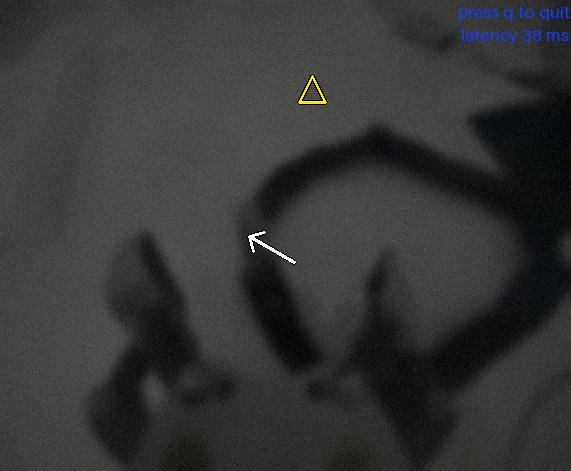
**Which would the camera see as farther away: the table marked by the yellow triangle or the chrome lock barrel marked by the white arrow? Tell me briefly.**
I think the table.

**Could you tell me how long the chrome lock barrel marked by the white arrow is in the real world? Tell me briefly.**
I'd put the chrome lock barrel marked by the white arrow at 4.3 centimetres.

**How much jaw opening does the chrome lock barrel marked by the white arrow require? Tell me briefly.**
Around 1.7 centimetres, I'd say.

